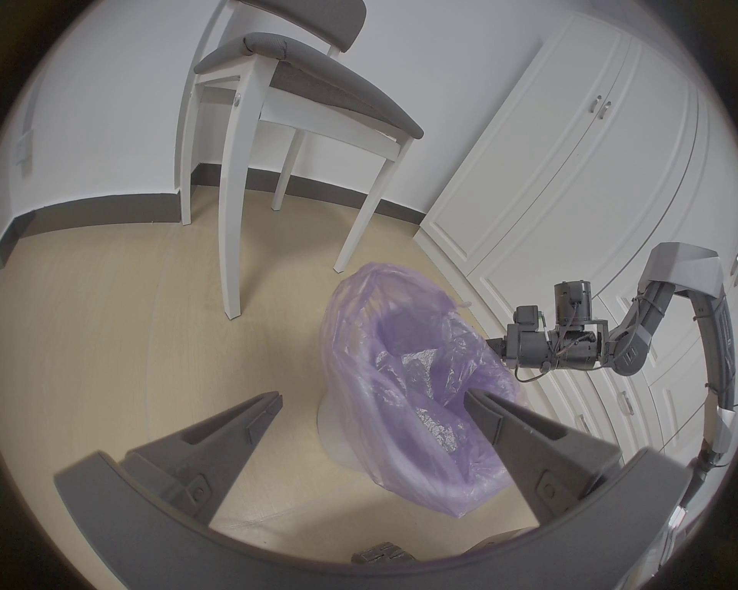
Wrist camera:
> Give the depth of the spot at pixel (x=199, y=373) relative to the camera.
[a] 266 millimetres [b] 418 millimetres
a
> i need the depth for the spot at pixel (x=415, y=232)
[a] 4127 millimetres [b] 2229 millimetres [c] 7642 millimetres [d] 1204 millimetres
d
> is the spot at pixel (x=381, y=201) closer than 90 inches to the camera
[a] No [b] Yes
b
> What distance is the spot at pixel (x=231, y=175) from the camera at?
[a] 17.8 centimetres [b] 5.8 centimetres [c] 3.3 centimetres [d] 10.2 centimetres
a
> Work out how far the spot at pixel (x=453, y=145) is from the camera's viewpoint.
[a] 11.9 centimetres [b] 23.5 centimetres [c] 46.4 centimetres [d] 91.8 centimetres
d
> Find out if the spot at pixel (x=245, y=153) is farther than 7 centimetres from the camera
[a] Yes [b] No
a
